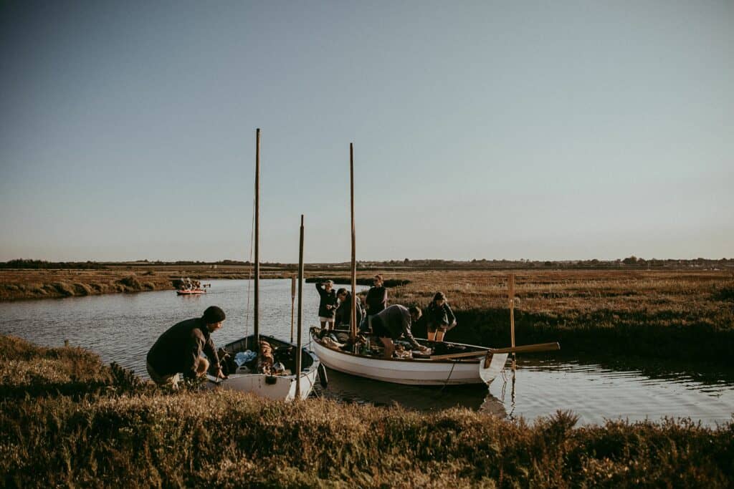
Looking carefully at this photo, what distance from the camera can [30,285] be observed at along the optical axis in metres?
52.6

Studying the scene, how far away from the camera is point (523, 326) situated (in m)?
22.6

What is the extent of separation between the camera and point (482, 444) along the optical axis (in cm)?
680

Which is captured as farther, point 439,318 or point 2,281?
point 2,281

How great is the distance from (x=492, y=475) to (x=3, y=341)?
63.7 feet

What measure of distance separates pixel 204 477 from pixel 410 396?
8772 mm

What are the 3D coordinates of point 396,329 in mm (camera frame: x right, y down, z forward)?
(1005, 2881, 14539)

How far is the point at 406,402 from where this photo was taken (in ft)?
42.3

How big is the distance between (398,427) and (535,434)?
2224 mm

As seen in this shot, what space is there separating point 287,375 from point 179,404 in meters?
4.24

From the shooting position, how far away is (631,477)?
5.46 meters

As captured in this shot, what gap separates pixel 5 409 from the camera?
26.0ft

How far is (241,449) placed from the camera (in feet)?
21.2

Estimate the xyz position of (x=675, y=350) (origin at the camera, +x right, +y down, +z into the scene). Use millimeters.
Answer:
(12599, 4331, 17578)

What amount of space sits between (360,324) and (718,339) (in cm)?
1470

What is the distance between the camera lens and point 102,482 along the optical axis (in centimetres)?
545

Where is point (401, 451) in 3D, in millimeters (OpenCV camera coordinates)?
(535, 3190, 6629)

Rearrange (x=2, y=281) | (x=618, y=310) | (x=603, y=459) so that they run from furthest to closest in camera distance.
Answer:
(x=2, y=281)
(x=618, y=310)
(x=603, y=459)

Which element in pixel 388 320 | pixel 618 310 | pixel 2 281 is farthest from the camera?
pixel 2 281

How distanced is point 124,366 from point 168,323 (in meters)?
13.3

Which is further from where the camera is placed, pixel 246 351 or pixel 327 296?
pixel 327 296

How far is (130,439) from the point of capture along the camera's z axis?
21.2 feet
